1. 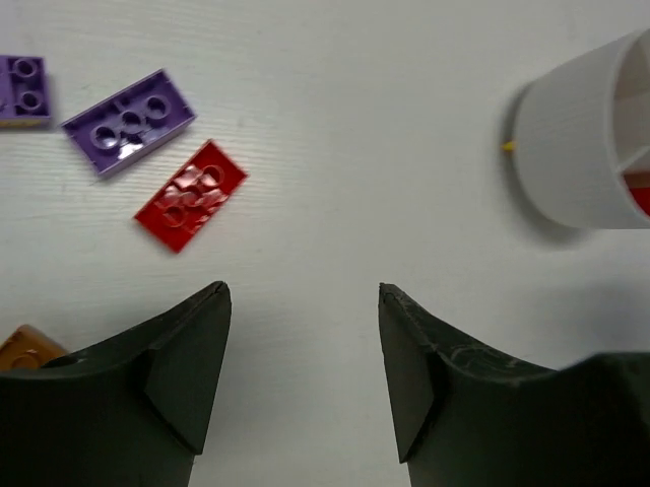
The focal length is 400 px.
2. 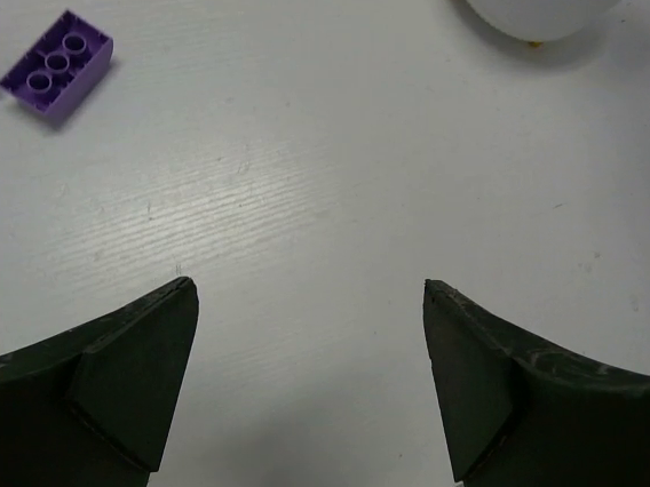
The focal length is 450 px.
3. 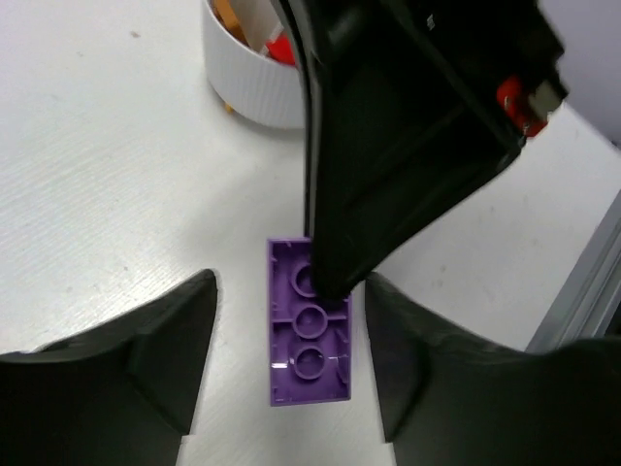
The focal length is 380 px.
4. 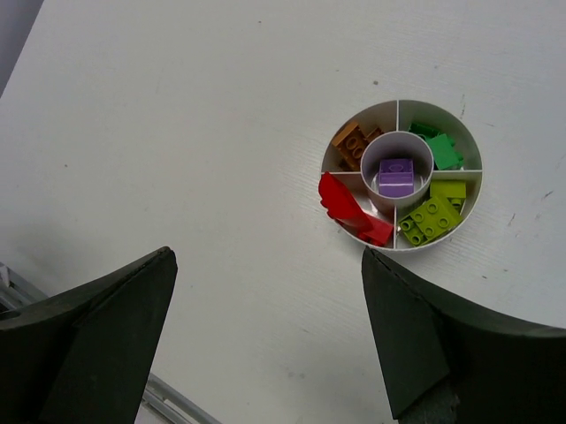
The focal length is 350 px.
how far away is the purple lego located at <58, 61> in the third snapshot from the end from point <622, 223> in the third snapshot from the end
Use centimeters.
approximately 44.3cm
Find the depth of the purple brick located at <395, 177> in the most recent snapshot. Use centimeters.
approximately 32.7cm
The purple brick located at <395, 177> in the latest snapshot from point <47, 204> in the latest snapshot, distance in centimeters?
approximately 59.1cm
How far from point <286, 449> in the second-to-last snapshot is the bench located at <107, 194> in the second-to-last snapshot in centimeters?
approximately 24.2cm
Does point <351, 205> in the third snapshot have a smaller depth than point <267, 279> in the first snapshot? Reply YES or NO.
YES
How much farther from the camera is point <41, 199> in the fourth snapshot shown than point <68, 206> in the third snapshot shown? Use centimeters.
31.3cm
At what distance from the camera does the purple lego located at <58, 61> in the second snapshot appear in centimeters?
approximately 26.8cm
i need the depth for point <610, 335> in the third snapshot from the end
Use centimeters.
approximately 36.1cm
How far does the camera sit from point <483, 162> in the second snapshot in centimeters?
approximately 35.5cm
